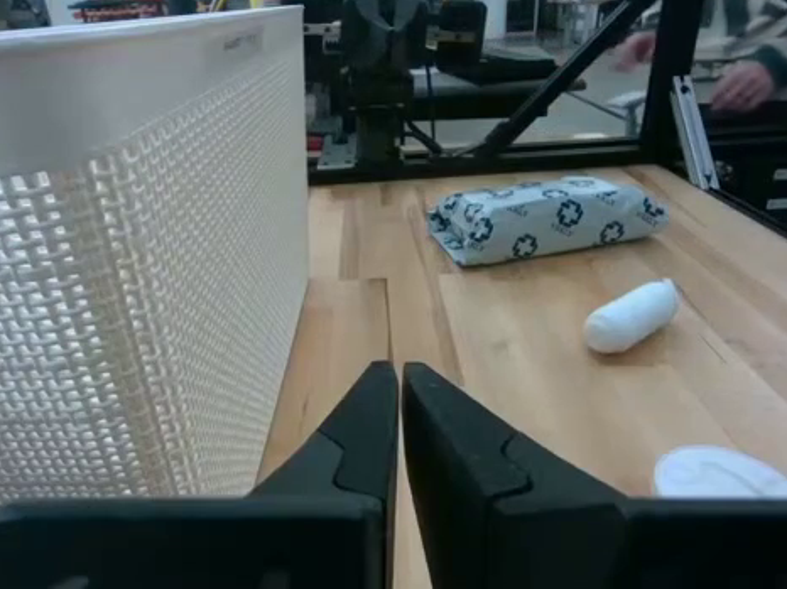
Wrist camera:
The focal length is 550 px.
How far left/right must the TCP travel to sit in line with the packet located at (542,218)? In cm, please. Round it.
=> right 16 centimetres
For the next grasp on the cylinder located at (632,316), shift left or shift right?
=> right
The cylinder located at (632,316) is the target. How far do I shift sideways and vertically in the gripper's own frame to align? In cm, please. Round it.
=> right 18 centimetres, down 8 centimetres
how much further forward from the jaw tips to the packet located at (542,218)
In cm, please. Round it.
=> roughly 39 centimetres
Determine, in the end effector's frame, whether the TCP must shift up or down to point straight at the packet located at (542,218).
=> down
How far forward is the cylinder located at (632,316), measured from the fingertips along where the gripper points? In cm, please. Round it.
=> roughly 24 centimetres
